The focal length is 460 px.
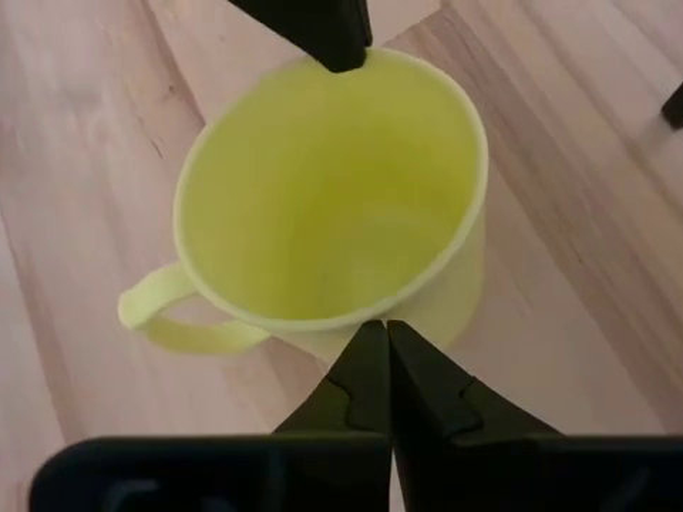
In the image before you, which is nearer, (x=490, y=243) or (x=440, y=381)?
(x=440, y=381)

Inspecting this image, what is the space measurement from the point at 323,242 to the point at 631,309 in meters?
0.126

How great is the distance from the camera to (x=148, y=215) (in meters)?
0.250

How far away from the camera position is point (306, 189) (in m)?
0.174

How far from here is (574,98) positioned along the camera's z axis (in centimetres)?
20.5

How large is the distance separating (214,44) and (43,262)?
0.157 m

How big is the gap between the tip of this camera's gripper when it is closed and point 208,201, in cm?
7.2

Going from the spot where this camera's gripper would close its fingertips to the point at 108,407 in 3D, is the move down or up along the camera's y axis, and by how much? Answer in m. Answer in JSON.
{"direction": "down", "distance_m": 0.056}

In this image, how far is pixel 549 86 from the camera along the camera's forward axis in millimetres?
209

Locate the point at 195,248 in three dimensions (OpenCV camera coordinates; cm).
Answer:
(-4.1, -0.2, 13.0)

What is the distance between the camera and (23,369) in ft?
0.818

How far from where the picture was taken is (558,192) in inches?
7.79

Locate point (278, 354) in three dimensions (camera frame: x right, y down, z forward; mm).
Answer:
(-29, 46, 214)

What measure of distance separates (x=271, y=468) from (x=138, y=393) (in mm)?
221

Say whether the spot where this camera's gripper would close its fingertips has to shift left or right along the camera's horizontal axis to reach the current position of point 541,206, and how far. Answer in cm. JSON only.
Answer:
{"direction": "right", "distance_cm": 7.4}

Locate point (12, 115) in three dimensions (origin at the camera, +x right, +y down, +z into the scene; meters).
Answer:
(-0.209, -0.089, 0.295)

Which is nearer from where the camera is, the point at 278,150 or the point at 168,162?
the point at 278,150

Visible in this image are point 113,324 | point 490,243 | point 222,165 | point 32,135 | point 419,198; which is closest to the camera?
point 222,165

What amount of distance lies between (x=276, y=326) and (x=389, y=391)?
0.044 m

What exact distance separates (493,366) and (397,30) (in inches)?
6.70

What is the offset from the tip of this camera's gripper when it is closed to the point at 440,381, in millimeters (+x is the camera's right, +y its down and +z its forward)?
(4, 0, -35)

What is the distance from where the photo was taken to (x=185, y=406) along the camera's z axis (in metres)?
0.220

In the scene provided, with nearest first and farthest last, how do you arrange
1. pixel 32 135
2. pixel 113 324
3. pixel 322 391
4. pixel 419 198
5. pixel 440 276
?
1. pixel 322 391
2. pixel 440 276
3. pixel 419 198
4. pixel 113 324
5. pixel 32 135

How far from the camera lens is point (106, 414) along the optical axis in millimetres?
231

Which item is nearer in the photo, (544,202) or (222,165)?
(222,165)

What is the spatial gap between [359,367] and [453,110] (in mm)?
80

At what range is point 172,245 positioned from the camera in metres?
0.242
